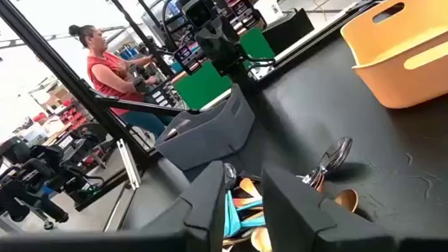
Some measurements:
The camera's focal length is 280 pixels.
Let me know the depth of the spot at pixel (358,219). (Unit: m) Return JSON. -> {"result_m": 0.062}
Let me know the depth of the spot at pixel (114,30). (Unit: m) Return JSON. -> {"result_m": 3.909}
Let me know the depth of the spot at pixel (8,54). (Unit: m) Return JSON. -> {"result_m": 3.307}
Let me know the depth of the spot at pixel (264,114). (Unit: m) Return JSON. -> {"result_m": 0.625}
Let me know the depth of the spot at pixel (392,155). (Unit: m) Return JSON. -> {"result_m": 0.308}
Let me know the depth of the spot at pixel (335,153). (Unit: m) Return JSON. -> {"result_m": 0.346}
